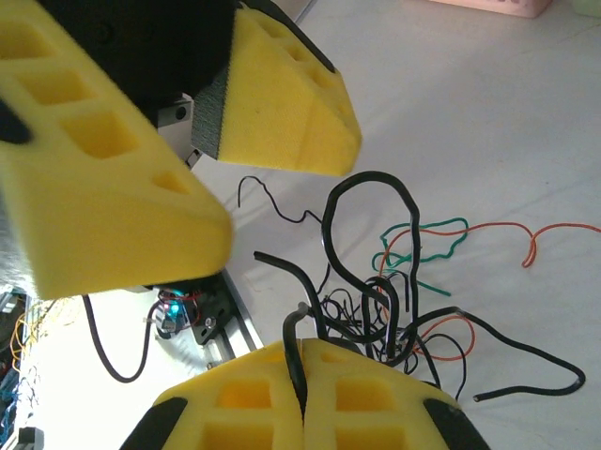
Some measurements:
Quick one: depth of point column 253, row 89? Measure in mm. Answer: ~128 millimeters
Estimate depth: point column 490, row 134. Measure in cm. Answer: ~31.5 centimeters
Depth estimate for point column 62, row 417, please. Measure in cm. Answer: ~62.1 centimeters
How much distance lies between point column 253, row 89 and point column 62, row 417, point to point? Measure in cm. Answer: ~73.0 centimeters
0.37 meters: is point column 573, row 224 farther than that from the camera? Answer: nope
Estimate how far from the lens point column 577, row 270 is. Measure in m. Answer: ~0.242 meters
